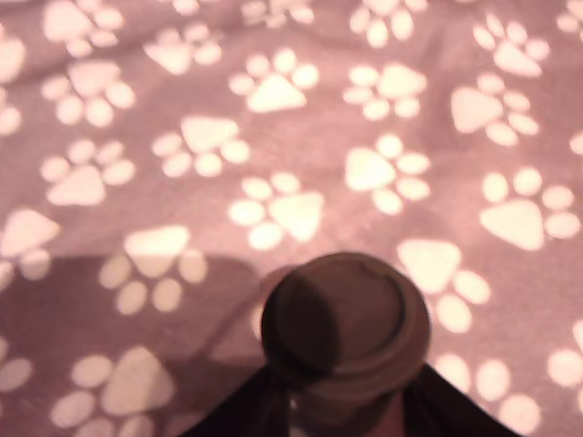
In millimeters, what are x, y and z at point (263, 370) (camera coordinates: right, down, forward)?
(-6, 33, 118)

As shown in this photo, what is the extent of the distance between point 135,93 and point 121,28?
0.042 m

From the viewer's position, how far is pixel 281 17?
0.245 meters

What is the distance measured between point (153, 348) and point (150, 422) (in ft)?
0.071

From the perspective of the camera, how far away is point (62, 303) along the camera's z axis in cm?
17.4

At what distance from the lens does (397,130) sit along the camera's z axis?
20.2cm

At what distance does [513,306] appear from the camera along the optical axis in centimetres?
15.8

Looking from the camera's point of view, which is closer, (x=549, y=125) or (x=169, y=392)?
(x=169, y=392)

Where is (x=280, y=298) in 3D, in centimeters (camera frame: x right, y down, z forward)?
(-0.2, 1.7, 11.5)

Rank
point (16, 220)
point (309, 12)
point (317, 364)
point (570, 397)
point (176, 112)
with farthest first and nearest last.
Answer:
point (309, 12) → point (176, 112) → point (16, 220) → point (570, 397) → point (317, 364)

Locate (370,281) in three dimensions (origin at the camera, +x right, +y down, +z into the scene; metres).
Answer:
(0.017, 0.013, 0.116)

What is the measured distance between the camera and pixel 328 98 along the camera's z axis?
8.46 inches

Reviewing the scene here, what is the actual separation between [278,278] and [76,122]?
10.6cm

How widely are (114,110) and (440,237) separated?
0.134 meters

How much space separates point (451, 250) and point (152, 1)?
177mm

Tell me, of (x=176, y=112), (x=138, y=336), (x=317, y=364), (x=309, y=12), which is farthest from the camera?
(x=309, y=12)

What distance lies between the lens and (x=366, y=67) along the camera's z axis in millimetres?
223

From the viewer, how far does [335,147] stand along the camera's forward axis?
0.200 m

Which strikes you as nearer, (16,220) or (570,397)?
(570,397)

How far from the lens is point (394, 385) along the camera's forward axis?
0.104m

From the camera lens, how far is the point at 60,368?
161mm

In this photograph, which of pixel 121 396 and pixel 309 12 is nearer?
pixel 121 396

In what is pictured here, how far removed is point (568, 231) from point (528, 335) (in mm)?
40
